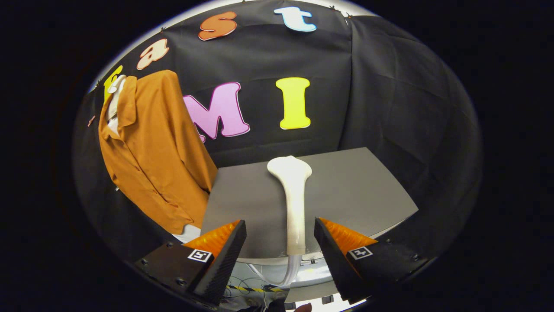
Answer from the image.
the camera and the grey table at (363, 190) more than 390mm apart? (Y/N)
N
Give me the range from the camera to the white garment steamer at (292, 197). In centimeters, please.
27.3cm
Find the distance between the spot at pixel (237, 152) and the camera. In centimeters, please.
76.4cm
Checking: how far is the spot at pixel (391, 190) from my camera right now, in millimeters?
272mm
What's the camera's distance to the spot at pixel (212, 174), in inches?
15.0in
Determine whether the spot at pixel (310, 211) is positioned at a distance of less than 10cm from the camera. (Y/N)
N
